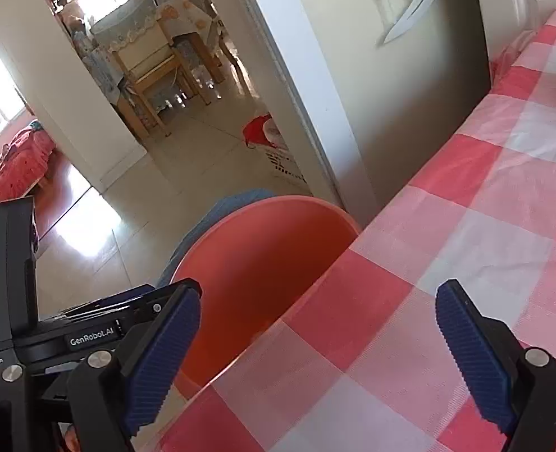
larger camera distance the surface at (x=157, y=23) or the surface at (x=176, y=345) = the surface at (x=157, y=23)
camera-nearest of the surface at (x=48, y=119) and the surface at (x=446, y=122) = the surface at (x=446, y=122)
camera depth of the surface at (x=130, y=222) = 166.2 centimetres
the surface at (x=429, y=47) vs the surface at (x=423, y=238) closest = the surface at (x=423, y=238)
